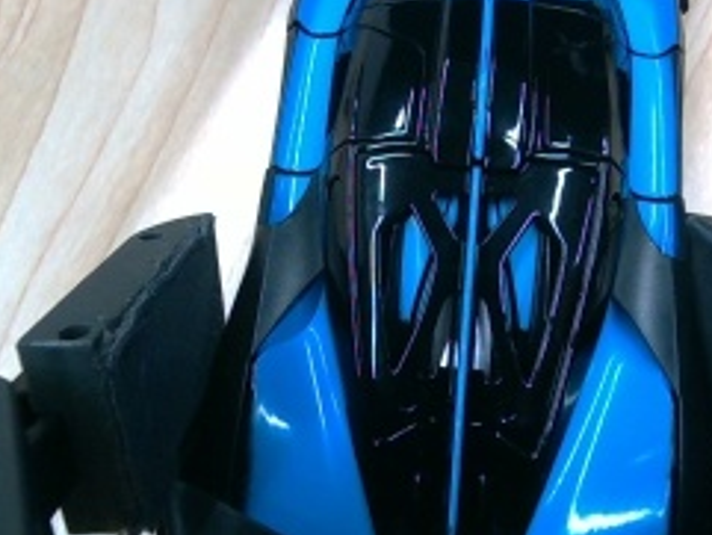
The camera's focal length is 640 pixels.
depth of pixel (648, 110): 3.4 inches.
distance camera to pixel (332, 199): 3.4 inches.
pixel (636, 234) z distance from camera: 3.2 inches.
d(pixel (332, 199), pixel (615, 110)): 1.6 inches.
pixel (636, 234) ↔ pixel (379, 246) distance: 1.3 inches.
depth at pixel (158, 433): 3.0 inches.
